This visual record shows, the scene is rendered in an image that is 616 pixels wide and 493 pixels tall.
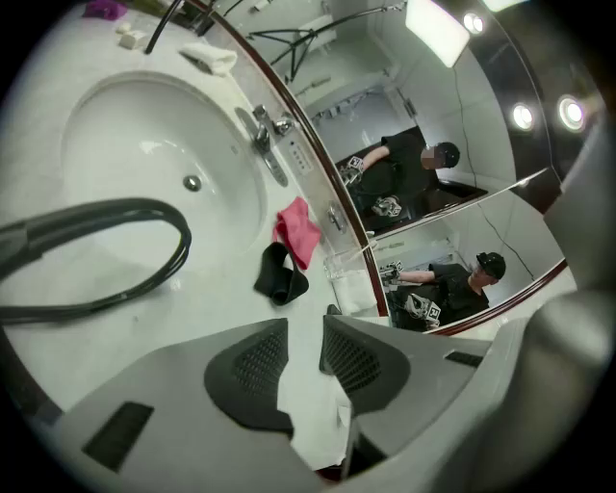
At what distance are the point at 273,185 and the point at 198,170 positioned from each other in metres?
0.228

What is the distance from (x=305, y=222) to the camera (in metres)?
0.369

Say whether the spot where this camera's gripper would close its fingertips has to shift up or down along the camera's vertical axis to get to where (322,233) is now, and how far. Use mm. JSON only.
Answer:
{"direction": "up", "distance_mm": 90}

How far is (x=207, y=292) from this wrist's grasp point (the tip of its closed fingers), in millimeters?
121

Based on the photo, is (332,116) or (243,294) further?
(332,116)

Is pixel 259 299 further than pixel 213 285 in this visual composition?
Yes

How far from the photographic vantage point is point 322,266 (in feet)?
1.397

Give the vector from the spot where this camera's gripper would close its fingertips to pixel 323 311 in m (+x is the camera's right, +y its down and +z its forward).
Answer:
(0.039, 0.116, 0.230)

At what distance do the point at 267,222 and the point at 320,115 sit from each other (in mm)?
2330

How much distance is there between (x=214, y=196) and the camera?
0.359m

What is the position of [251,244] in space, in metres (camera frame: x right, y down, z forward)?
(-0.087, 0.001, 0.228)

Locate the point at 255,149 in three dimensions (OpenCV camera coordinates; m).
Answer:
(-0.125, -0.238, 0.320)

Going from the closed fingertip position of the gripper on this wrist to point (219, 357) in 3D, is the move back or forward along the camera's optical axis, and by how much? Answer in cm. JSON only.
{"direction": "back", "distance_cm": 5.8}

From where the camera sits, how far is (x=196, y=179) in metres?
0.325

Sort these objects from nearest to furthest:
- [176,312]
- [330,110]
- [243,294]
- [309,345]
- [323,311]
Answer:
[176,312] < [243,294] < [309,345] < [323,311] < [330,110]

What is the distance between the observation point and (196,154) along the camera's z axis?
0.305m

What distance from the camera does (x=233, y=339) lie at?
0.070 meters

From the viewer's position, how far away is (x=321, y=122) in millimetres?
1899

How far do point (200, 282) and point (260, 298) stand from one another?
8.9cm

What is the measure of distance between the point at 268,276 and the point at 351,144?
8.122 ft

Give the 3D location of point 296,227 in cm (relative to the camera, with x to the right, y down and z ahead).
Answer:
(-1.8, -3.6, 32.5)

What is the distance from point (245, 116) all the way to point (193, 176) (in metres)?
0.229

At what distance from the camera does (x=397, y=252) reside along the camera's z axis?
2052 mm

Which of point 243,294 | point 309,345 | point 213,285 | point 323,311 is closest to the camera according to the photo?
point 213,285

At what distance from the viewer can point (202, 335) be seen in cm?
11.7

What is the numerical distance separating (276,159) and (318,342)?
491 millimetres

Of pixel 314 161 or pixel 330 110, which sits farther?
pixel 330 110
